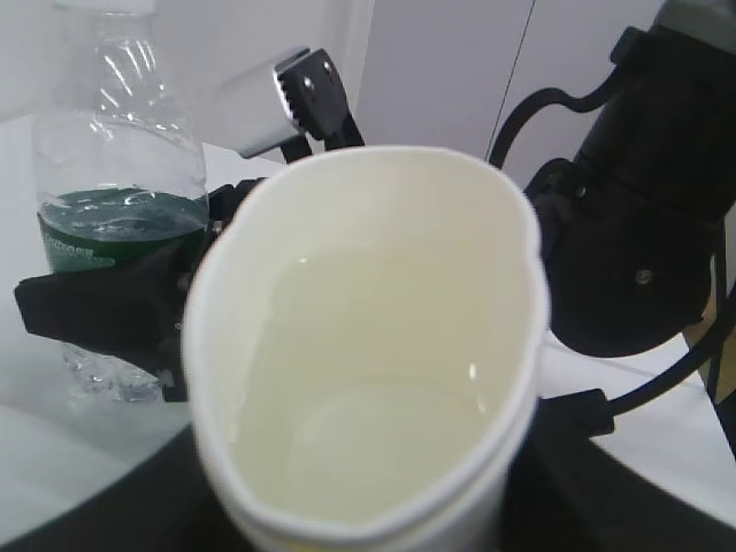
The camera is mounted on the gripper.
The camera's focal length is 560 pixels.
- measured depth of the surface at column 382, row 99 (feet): 5.3
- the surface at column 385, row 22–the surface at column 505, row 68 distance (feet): 1.1
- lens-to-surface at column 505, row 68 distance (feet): 5.0
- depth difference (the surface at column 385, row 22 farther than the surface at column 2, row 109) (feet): 3.4
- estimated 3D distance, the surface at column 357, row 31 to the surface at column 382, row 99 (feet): 0.7
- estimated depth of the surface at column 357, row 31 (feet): 4.8
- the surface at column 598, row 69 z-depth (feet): 4.8
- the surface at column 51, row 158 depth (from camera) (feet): 0.6
